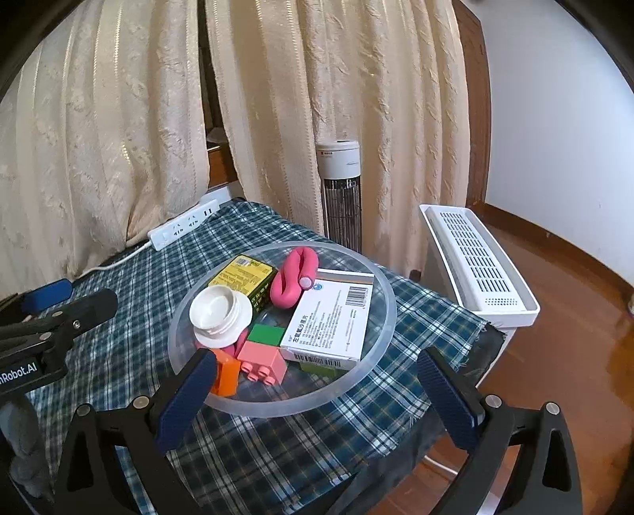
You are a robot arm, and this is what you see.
Which has the lower depth value, the point at x=387, y=230 or the point at x=427, y=400? Answer in JSON.
Answer: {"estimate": "point at x=427, y=400"}
How far into the scene is the point at x=190, y=213, counting from the camera? In meters, please. Round it. Answer in JSON.
Answer: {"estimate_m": 0.49}
Does the point at x=273, y=437 fall at a range of less than 0.12 m from the camera? Answer in JSON.
Answer: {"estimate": false}
Identify whichever of the point at x=364, y=167 and the point at x=220, y=134 lies farther from the camera. Answer in JSON.
Answer: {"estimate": "point at x=364, y=167"}
how about the point at x=176, y=124, is it farther than 0.2 m from the camera
Answer in JSON.
Answer: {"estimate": true}
Kindly provide the distance between the point at x=220, y=134 and the point at x=273, y=437. In meters, please. Round it. Answer in JSON.
Answer: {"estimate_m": 0.68}
Next, the distance between the point at x=364, y=167 and the point at x=176, y=124. In meters, please. Round it. Answer in JSON.
Answer: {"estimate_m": 0.65}
